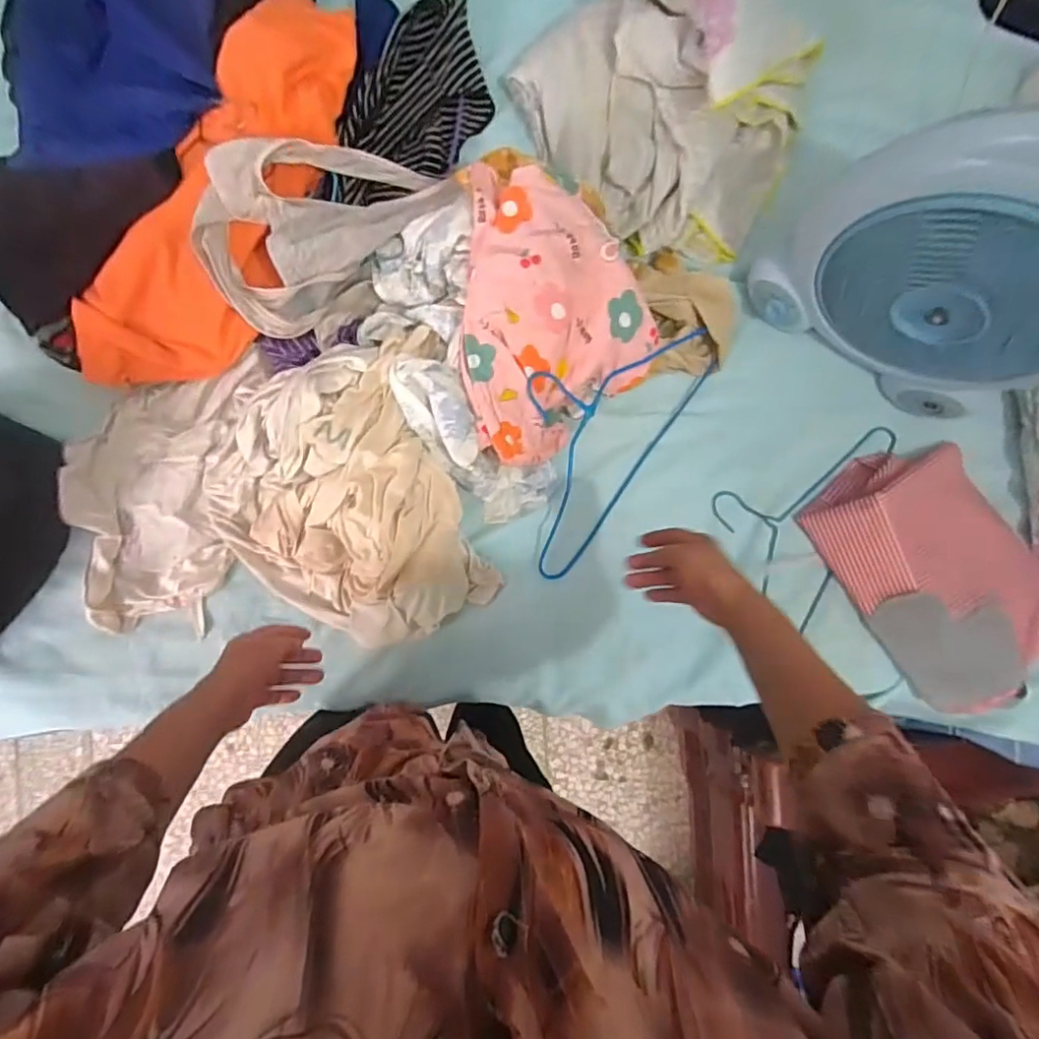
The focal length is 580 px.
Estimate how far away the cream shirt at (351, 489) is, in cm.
70.8
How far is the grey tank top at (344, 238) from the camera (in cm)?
69.8
